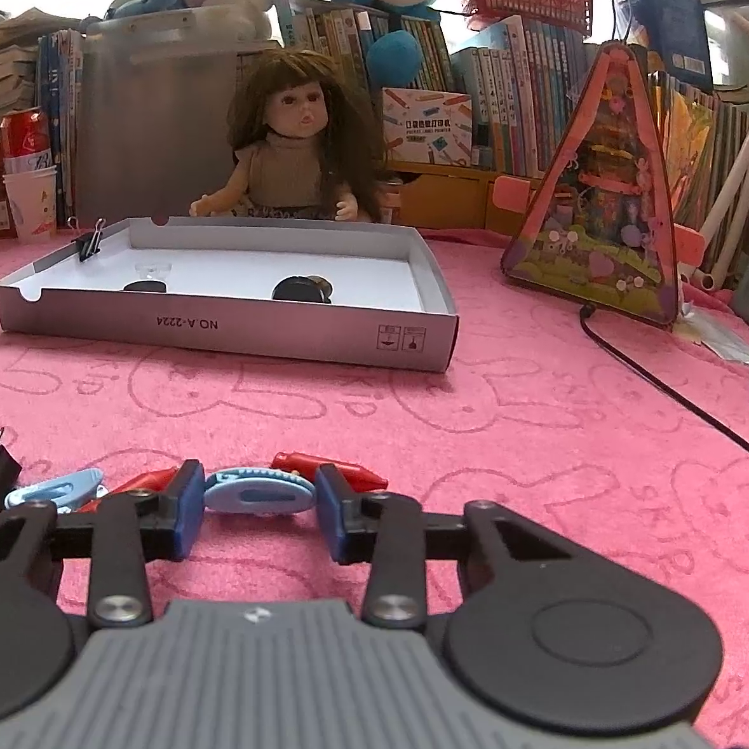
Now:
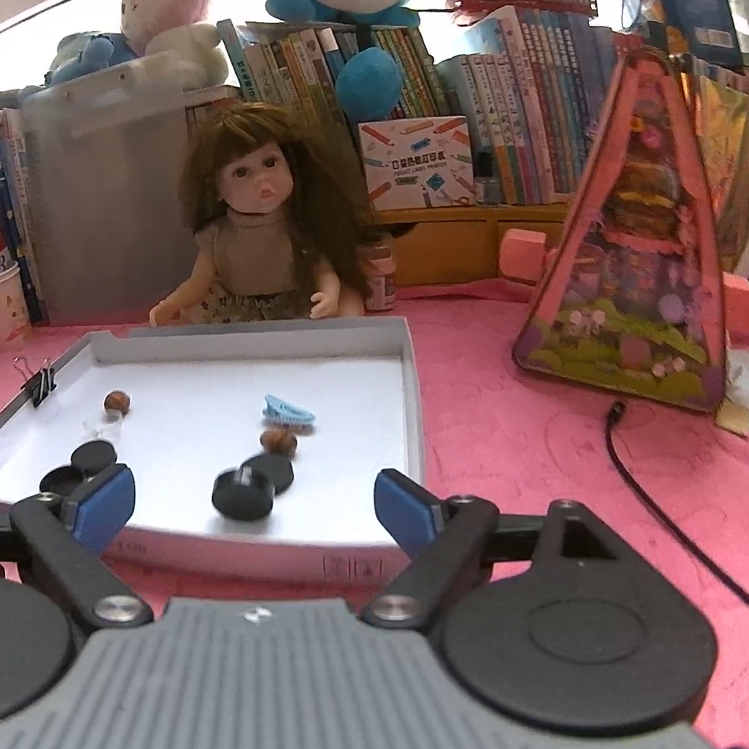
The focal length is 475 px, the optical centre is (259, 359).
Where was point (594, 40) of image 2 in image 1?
[584, 54]
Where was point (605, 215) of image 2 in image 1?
[579, 159]
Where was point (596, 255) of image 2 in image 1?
[570, 192]
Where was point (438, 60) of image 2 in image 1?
[451, 51]
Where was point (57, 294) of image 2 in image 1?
[88, 199]
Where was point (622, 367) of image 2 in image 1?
[591, 280]
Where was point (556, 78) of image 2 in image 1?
[549, 78]
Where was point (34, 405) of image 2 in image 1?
[80, 259]
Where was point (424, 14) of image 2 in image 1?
[444, 15]
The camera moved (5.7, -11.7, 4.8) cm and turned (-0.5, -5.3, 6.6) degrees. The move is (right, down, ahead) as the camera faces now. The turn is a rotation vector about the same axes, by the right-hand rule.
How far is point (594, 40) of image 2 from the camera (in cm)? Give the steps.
In image 1: (584, 54)
Lens distortion: too large to triangulate
Estimated depth ≈ 34.8 cm
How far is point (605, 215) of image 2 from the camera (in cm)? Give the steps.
In image 1: (579, 159)
Lens distortion: too large to triangulate
Estimated depth ≈ 24.8 cm
